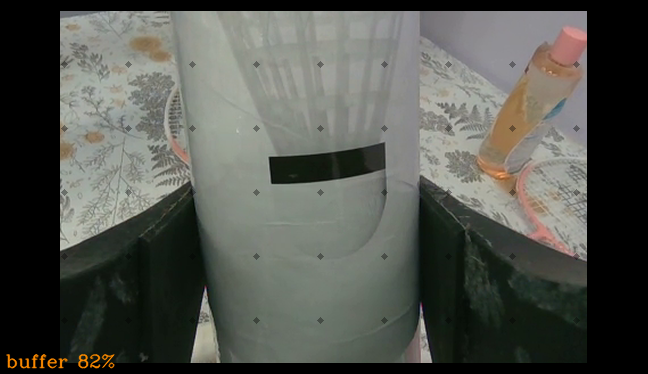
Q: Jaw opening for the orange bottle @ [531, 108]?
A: Probably around 5.4 cm.
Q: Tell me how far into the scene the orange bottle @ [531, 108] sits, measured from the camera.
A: Somewhere near 50.7 cm.
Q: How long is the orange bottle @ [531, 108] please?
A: About 20.2 cm.
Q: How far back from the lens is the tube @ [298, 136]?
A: About 9.1 cm from the camera.
